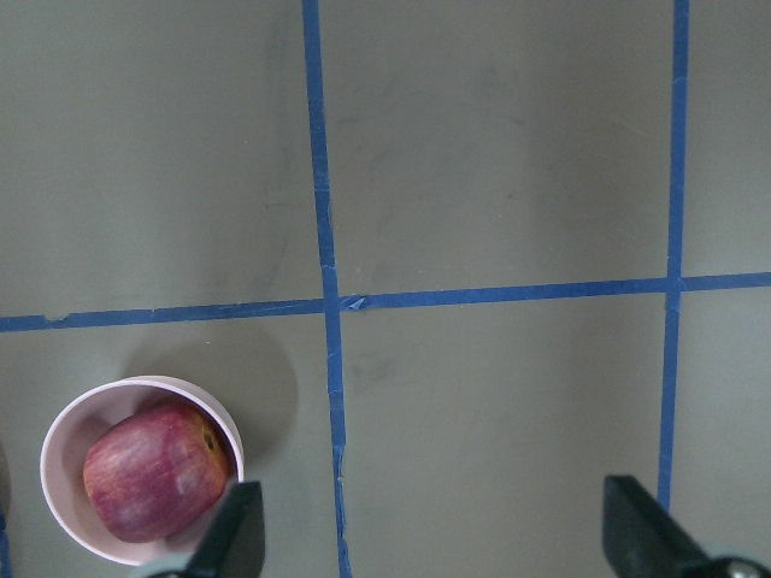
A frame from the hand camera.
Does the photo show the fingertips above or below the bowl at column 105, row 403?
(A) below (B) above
A
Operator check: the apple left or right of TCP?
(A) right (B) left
B
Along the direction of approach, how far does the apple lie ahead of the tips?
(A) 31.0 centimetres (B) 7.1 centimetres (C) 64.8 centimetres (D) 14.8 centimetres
D
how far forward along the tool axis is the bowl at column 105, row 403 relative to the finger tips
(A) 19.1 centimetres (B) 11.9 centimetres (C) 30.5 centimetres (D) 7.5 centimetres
A
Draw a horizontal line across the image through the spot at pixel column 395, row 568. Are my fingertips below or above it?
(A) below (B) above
B
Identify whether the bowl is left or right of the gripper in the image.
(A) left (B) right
A
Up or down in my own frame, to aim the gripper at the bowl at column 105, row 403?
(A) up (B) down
B
